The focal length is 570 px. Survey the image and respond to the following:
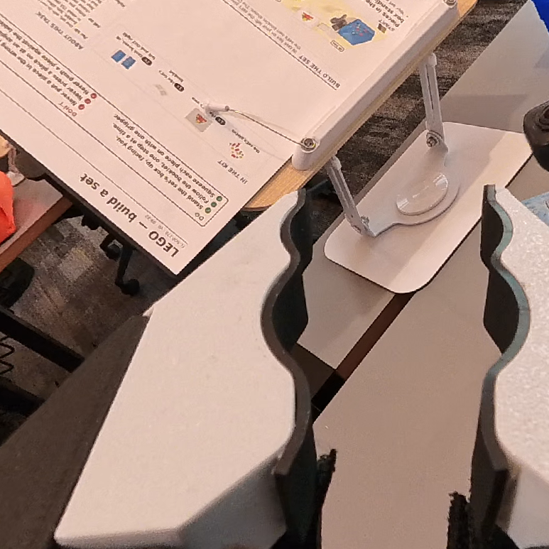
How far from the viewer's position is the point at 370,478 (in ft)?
1.462

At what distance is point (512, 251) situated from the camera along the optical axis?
0.101 meters

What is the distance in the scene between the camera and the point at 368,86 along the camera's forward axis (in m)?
0.461

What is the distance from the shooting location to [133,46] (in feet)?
1.649

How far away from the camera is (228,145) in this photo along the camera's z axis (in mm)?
480

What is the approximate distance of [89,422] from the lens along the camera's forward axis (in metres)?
0.083

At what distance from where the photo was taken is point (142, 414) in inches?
3.24

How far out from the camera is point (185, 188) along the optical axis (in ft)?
1.560

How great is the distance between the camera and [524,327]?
0.275ft
